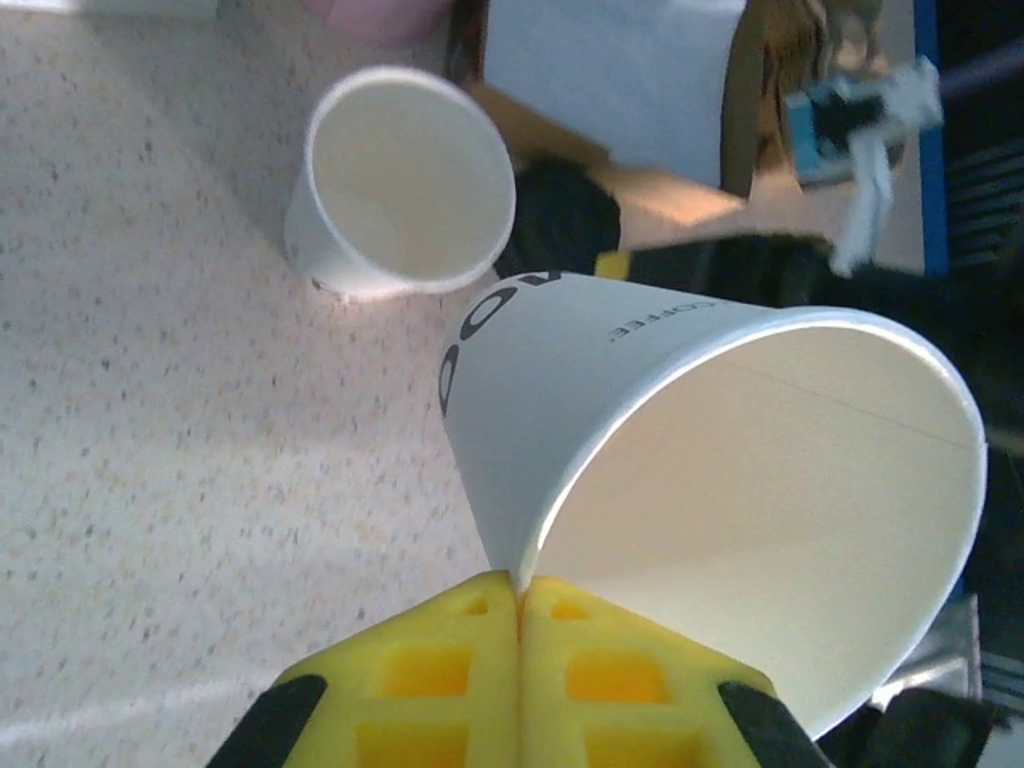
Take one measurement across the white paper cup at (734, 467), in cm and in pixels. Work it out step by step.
Actual size ≈ 11.2 cm
Opposite edges: (460, 326), (954, 580)
Apparent size = sqrt((954 - 460)^2 + (580 - 326)^2) = 555 px
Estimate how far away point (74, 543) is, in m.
0.27
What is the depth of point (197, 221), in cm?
30.2
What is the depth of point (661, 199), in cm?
43.1
